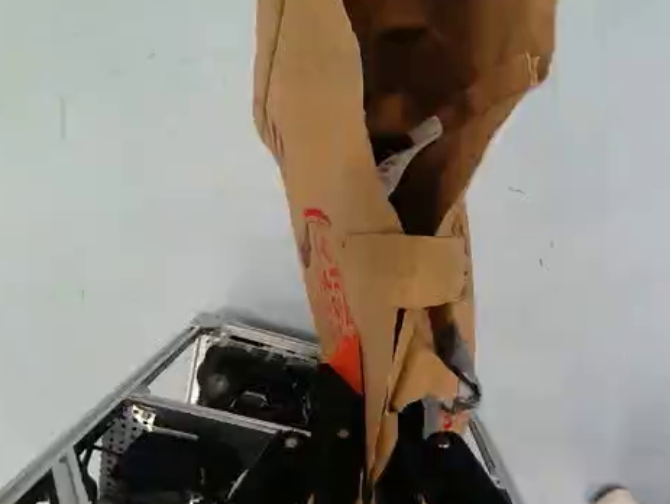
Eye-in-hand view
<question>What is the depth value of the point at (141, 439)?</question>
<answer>15.3 in</answer>
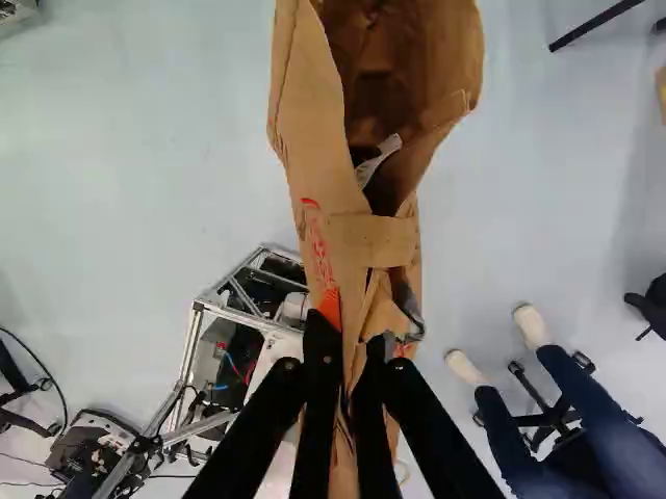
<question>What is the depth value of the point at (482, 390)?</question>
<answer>45.7 in</answer>
